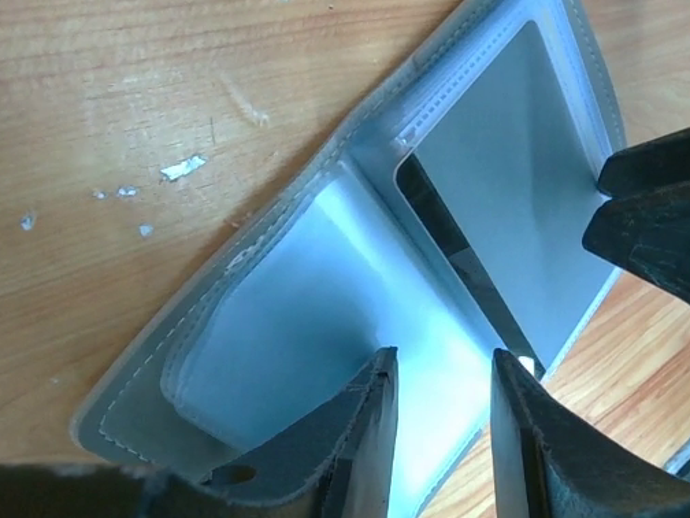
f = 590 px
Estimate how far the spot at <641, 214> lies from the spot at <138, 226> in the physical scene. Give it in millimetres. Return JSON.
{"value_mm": 105}
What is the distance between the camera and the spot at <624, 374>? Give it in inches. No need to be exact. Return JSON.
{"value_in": 9}
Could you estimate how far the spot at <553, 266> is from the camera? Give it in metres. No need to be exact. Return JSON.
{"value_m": 0.16}
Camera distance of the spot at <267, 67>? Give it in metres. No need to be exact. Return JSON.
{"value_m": 0.12}
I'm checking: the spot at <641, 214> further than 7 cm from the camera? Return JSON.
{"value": true}
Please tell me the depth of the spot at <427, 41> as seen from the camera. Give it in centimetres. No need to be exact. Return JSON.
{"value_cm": 14}
